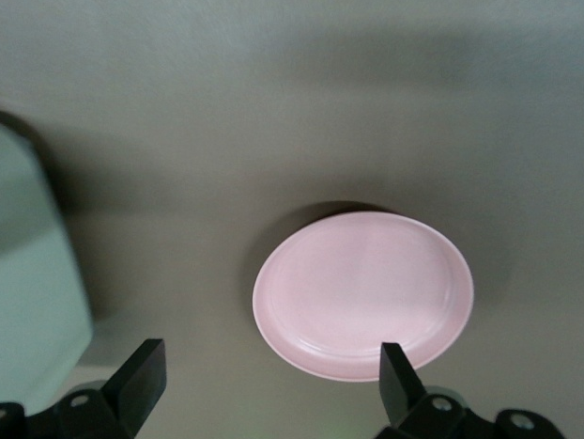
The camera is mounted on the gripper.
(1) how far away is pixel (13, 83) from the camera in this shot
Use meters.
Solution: Pixel (13, 83) sits about 0.269 meters away.
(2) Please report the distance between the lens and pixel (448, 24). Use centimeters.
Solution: I'd estimate 24.3 centimeters.
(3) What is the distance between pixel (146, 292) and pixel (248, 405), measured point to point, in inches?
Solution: Just about 7.7 inches.
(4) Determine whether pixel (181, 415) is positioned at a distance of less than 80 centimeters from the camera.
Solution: Yes
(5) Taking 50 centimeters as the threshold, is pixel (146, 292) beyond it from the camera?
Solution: No
